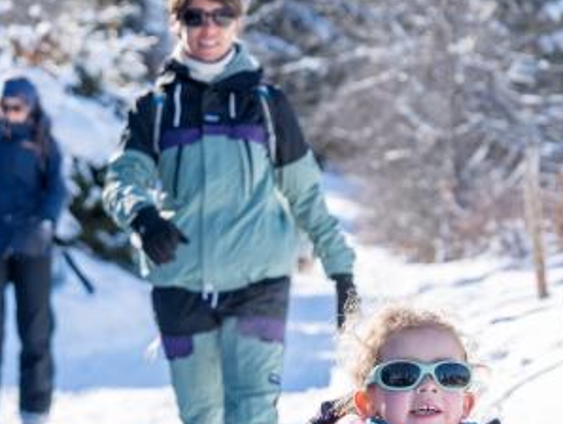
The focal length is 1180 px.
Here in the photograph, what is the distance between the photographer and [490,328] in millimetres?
7731

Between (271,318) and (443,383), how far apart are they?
189 centimetres

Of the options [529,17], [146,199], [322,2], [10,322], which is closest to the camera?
[146,199]

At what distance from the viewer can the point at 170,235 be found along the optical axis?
3.92m

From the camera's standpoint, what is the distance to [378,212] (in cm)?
2590

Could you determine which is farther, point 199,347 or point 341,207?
point 341,207

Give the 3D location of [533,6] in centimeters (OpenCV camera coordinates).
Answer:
(551, -447, 2583)

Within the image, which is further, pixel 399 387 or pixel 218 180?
pixel 218 180

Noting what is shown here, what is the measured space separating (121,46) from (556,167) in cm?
1010

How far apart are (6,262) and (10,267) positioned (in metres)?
0.05

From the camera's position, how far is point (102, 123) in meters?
15.0

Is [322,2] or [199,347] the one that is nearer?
[199,347]

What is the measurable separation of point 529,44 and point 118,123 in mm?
13089

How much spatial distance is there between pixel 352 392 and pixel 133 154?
1.92 meters

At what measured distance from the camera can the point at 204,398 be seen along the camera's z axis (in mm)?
4312

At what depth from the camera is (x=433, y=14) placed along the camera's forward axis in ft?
80.6

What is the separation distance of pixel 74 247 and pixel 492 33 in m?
13.2

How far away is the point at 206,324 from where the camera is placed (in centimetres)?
426

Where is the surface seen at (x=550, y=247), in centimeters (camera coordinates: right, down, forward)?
(343, 44, 1487)

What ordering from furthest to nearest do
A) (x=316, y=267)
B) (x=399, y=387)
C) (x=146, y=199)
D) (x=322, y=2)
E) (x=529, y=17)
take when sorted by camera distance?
1. (x=322, y=2)
2. (x=529, y=17)
3. (x=316, y=267)
4. (x=146, y=199)
5. (x=399, y=387)

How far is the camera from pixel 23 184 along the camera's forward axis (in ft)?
23.8

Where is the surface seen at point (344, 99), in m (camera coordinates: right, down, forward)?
(1.48, -2.61, 27.60)

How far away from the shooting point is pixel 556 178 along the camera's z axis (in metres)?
16.2
